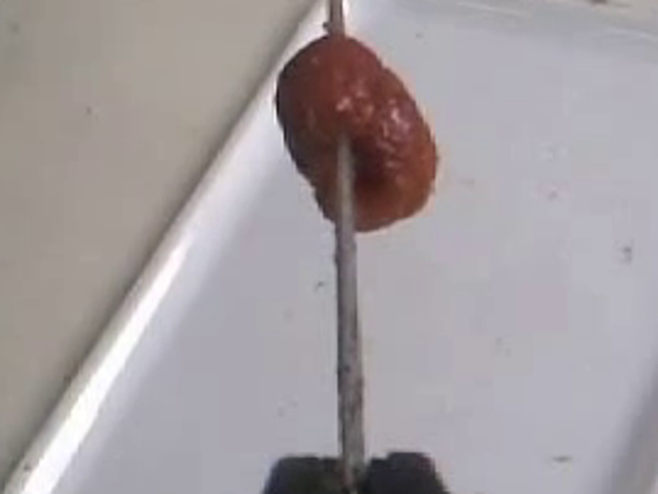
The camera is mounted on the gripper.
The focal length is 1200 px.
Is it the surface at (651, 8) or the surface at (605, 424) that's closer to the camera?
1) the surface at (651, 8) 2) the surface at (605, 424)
2
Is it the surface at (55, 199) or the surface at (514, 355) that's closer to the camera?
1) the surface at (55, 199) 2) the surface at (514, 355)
2
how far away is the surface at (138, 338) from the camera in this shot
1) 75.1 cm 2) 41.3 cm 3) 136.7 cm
2
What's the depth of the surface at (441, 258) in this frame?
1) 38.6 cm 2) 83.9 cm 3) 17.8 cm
1
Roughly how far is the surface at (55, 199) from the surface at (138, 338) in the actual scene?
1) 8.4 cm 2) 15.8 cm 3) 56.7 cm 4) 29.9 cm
1
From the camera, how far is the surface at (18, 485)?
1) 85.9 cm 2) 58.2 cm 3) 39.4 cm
3
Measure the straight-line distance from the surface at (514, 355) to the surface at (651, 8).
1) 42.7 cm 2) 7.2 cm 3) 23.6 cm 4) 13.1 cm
4
